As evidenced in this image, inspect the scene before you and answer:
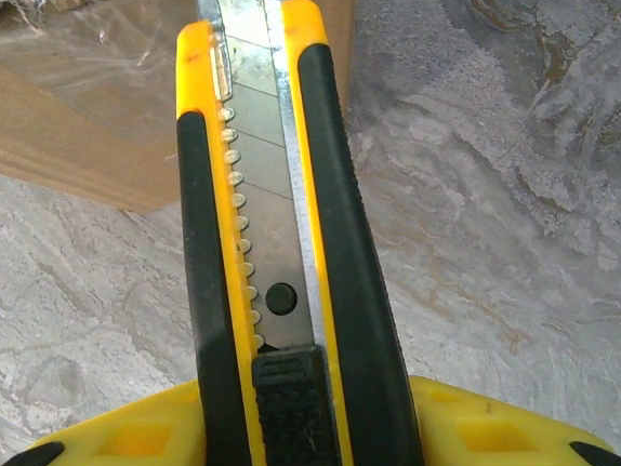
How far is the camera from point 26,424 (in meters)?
0.24

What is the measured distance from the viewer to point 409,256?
0.24m

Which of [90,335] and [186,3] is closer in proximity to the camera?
[186,3]

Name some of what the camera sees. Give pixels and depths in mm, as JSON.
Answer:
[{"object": "yellow-and-black utility knife", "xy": [278, 249], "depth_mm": 74}, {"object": "box", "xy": [73, 97], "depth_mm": 118}]

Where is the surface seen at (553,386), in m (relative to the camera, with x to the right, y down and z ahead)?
(0.136, 0.086, 0.233)

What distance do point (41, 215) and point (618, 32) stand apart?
14.21 inches

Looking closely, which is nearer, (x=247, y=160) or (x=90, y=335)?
(x=247, y=160)

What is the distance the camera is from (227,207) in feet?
0.24

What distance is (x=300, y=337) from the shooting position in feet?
0.23

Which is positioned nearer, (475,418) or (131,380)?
(475,418)

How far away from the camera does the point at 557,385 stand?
9.19 inches

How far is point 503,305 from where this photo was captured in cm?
23.8

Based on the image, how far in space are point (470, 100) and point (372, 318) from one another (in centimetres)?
22.3

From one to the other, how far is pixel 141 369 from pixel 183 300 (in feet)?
0.15

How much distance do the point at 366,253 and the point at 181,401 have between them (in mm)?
44

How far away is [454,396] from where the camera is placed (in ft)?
0.26

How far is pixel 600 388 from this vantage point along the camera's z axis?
232 millimetres

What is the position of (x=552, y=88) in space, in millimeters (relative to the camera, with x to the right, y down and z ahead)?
(143, -86, 248)
